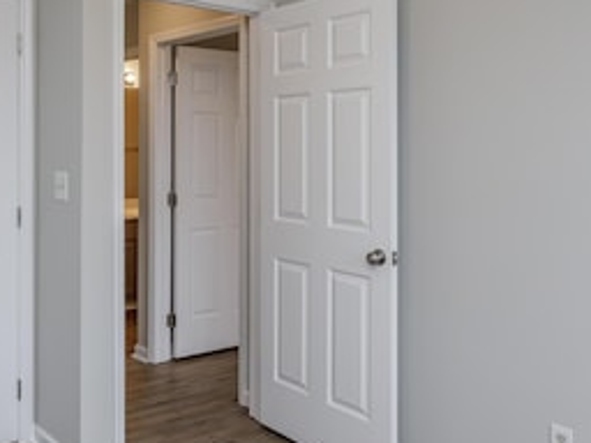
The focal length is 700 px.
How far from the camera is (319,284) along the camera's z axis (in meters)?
3.09

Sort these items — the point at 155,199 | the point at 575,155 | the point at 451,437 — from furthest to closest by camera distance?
the point at 155,199 > the point at 451,437 > the point at 575,155

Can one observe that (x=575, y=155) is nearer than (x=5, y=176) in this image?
Yes

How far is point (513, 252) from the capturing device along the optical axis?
8.66 feet

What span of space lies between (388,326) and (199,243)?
1918 millimetres

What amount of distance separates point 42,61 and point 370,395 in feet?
6.50

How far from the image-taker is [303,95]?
3055mm

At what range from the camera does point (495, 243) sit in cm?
269

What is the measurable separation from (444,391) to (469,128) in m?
1.03

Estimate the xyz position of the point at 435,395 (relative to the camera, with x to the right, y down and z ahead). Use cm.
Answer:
(53, 67, 293)

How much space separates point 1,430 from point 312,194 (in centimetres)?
172

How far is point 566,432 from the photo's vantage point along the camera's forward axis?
2.56m

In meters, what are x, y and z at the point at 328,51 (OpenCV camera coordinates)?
(0.13, -0.72, 2.92)

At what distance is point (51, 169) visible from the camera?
9.51 feet

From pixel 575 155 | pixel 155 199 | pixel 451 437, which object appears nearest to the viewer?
pixel 575 155

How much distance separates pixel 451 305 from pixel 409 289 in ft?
0.64

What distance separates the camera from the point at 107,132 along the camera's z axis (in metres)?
2.78

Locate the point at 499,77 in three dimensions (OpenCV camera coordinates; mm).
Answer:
(725, -534, 2621)

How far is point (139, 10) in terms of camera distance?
449 centimetres

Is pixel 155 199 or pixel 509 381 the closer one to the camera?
pixel 509 381

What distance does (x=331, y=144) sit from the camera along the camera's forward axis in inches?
116

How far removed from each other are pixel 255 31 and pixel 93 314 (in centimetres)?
154

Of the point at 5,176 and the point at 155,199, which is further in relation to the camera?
the point at 155,199
